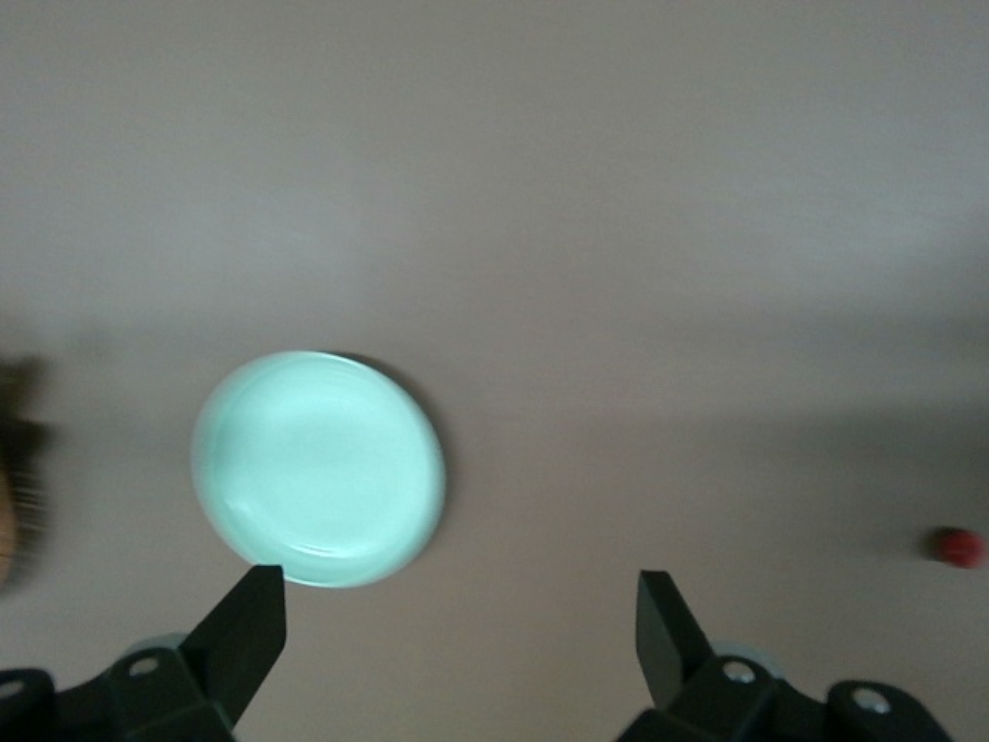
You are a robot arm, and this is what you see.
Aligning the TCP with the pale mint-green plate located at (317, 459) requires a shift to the left.
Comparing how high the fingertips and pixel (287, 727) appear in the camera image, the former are higher.
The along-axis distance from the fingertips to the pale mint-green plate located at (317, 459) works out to 34cm.
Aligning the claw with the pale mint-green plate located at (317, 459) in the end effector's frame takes 14cm left and 4cm down.
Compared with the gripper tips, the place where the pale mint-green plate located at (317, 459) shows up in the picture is higher.
